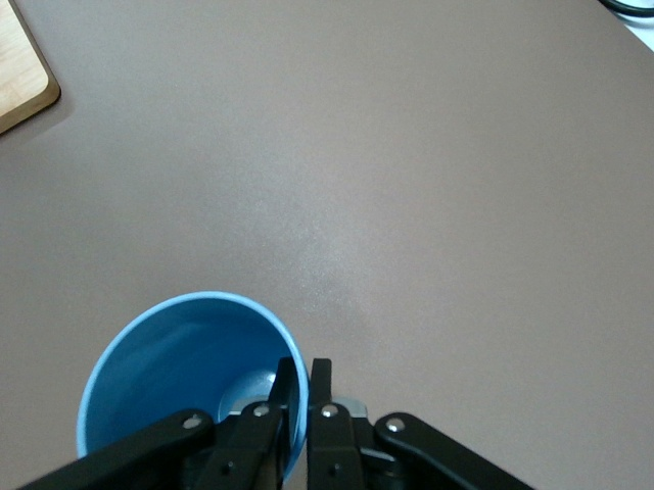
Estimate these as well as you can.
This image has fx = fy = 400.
How far is point (x=186, y=97) from me, looking through this camera?
Roughly 30.1 cm.
How far is point (x=624, y=441) from me, looking through this camera?
Roughly 20.6 cm.
How far is point (x=628, y=302) from me, looking through this camera?
Roughly 22.7 cm.
How far is the cup near (x=189, y=383) from me, looking through this camera?
Roughly 19.0 cm.
How far is point (x=122, y=221) from me, looking through this camera?
Roughly 27.5 cm.
